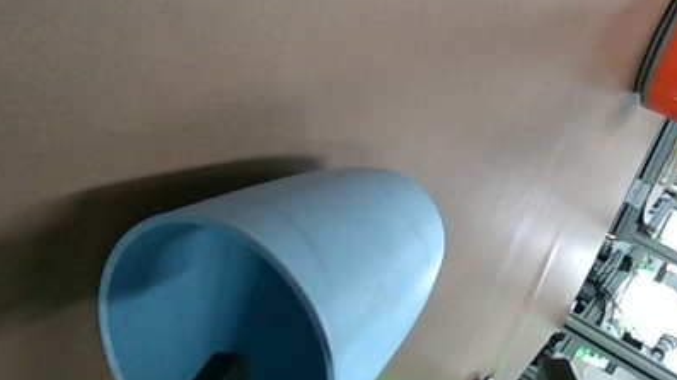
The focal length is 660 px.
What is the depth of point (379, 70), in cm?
26.3
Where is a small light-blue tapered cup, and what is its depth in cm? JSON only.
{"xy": [304, 273], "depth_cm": 16.3}
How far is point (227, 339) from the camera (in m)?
0.213
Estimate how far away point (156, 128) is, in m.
0.175
